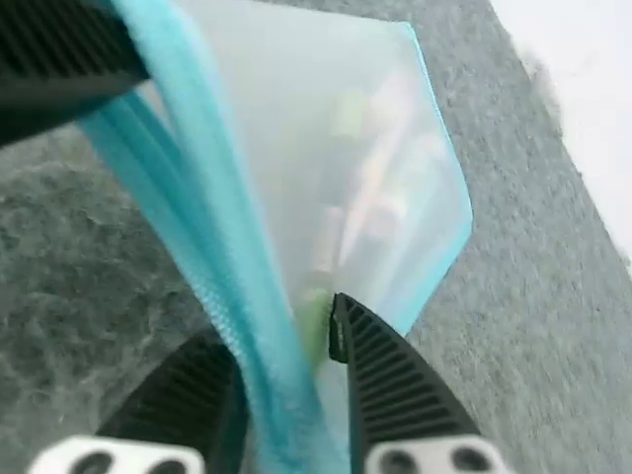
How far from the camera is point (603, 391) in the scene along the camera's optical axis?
0.307m

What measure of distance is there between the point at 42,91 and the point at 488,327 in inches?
9.83

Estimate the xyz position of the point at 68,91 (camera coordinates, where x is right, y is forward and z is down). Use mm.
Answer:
(-44, 76, -25)

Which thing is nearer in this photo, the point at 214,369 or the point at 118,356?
the point at 214,369

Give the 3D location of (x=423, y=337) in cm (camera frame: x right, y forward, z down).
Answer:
(5.1, 23.6, 5.3)

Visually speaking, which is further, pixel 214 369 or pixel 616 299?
pixel 616 299

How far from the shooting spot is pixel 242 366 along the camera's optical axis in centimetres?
10.4

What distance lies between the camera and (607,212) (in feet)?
1.164

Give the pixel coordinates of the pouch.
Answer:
(326, 118)

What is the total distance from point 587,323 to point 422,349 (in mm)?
157

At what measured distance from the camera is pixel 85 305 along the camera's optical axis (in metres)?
0.156

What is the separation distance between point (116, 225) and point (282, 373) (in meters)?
0.097

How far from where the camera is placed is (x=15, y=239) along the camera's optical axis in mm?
150

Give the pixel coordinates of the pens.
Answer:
[364,208]

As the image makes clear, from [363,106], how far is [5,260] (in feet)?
0.523

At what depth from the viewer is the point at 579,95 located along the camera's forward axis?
13.42 inches

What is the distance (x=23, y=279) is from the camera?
0.149 m

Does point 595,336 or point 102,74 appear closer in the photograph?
point 102,74

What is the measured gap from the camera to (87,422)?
0.148m
